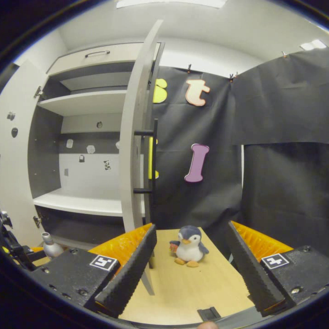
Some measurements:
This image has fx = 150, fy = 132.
Question: Please determine whether point 296,121 is closer to the camera than point 226,95. (Y/N)
Answer: Y.

Question: distance from camera to the small plush penguin near 189,245?
Answer: 56.8 cm.

Question: How far is point 239,217 from me, looking through this camera?
Answer: 98.4 cm.

Question: Which of these is closer to the viewer: point 237,201 or point 217,262?
Answer: Point 217,262.

